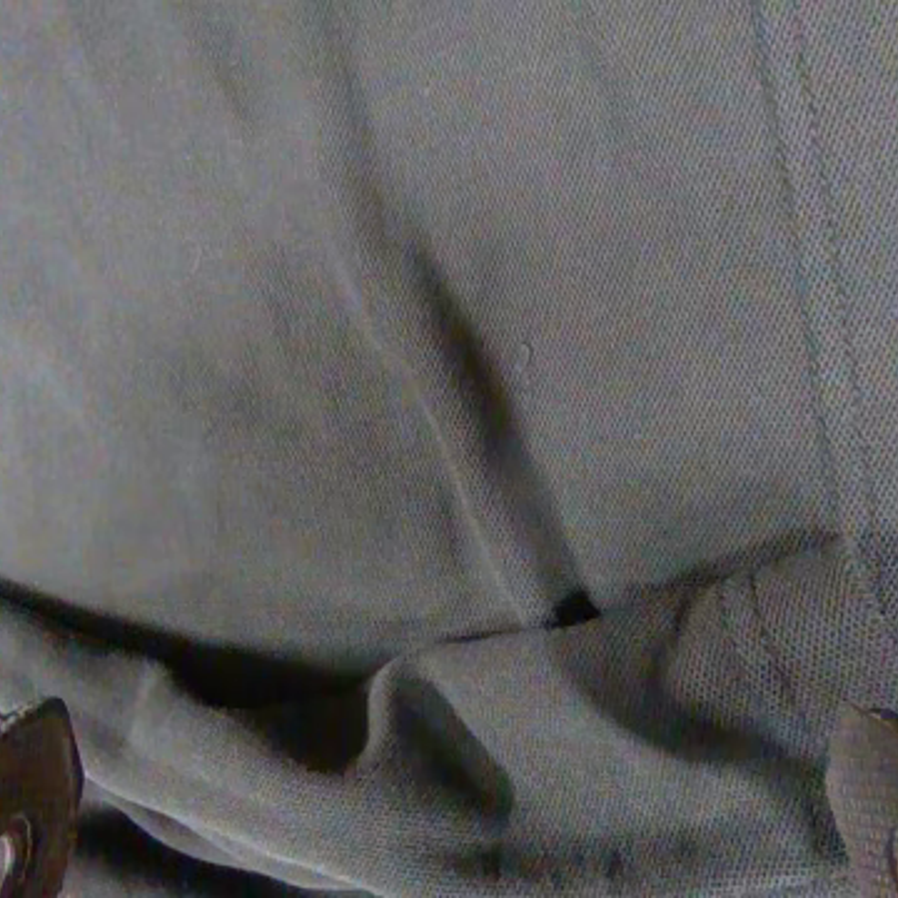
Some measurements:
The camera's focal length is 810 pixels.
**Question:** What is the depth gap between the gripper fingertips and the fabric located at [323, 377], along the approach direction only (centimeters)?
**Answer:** approx. 8.0 cm

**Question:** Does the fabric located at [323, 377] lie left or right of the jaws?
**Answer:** left

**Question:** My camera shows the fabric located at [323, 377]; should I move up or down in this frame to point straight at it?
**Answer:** up

